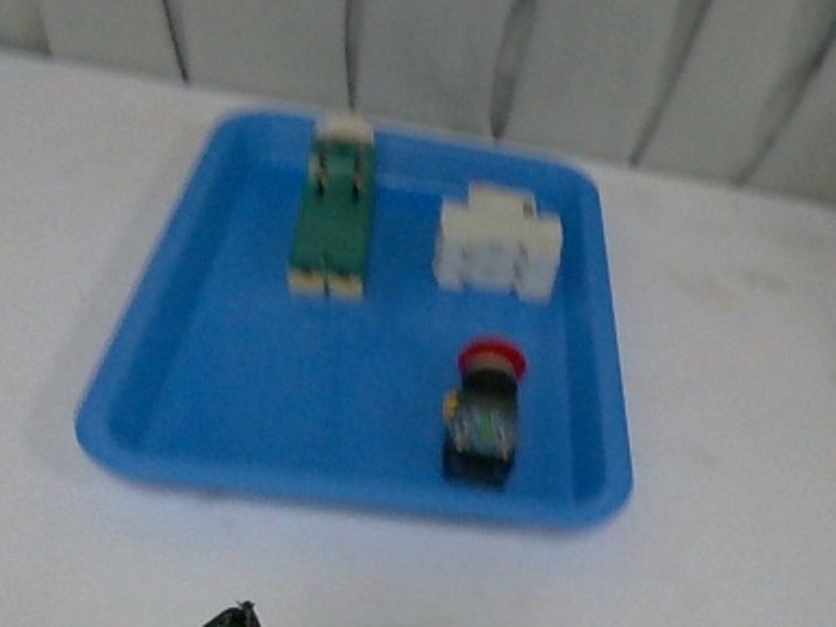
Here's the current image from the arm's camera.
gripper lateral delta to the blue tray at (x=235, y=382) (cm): left by 16.3
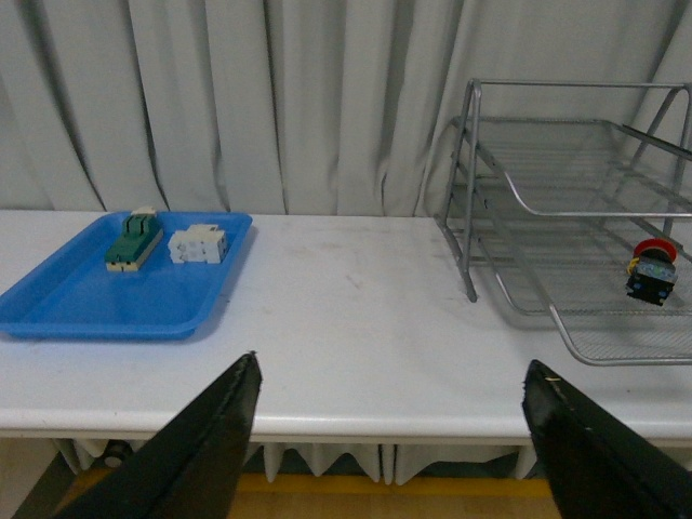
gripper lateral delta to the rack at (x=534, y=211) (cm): right by 19.2
